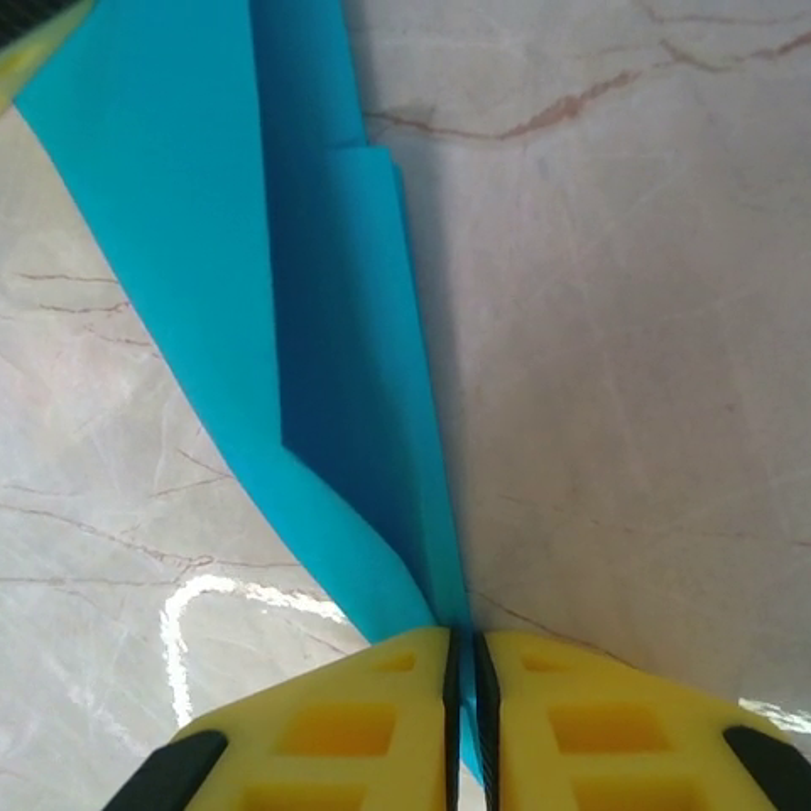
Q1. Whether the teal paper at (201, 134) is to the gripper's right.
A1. No.

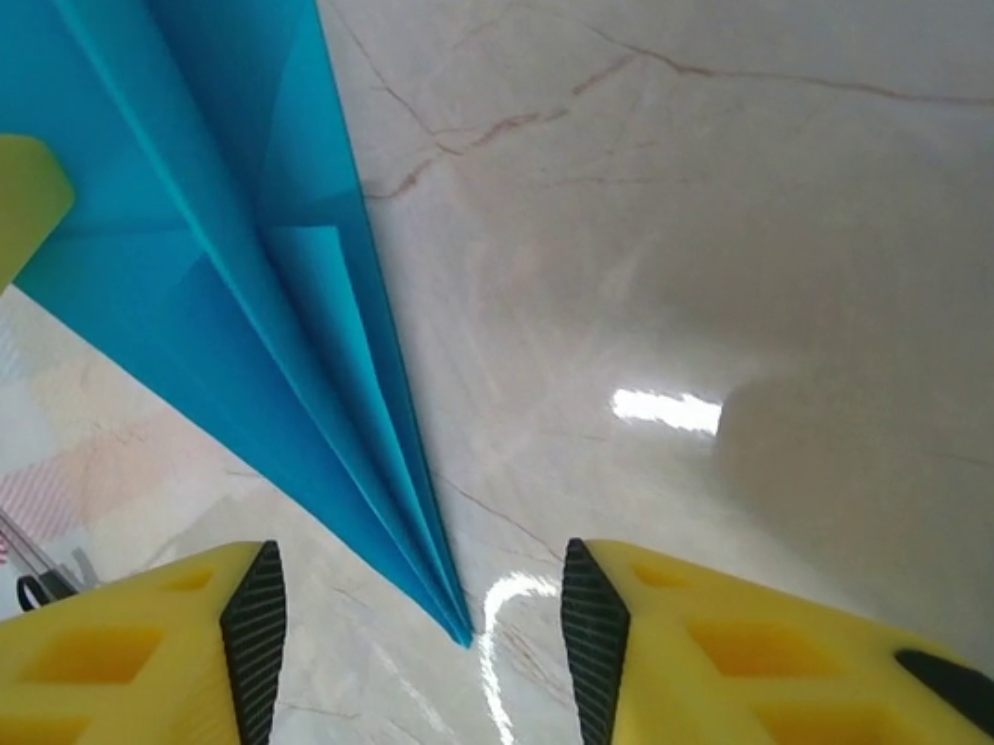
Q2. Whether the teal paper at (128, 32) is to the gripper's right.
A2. No.

